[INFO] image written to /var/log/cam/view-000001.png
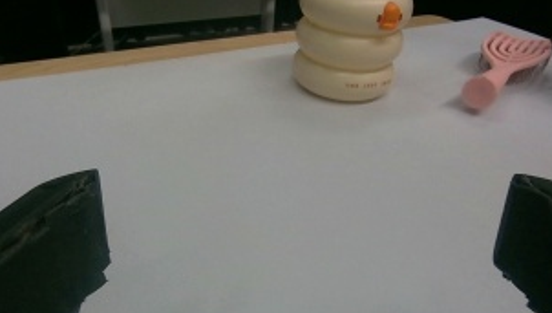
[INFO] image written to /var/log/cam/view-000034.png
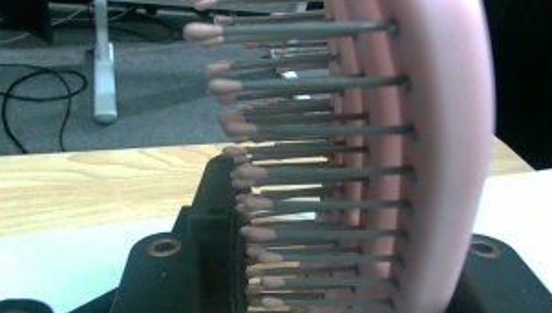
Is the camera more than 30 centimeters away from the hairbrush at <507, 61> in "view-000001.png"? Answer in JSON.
{"answer": true}

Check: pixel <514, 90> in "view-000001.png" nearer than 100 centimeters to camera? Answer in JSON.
{"answer": true}

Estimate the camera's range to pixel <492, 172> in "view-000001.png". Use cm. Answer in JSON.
{"answer_cm": 31.1}

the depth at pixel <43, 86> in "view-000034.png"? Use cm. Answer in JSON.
{"answer_cm": 133.0}

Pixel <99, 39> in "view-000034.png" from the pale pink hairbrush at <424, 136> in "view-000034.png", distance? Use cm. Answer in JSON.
{"answer_cm": 157.9}

